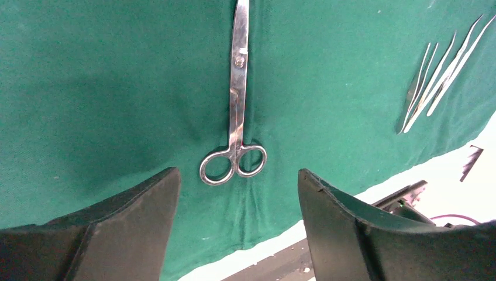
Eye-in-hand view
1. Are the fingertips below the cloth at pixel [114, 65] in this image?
Yes
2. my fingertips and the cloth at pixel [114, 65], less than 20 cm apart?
Yes
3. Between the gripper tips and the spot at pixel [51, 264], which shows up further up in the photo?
The gripper tips
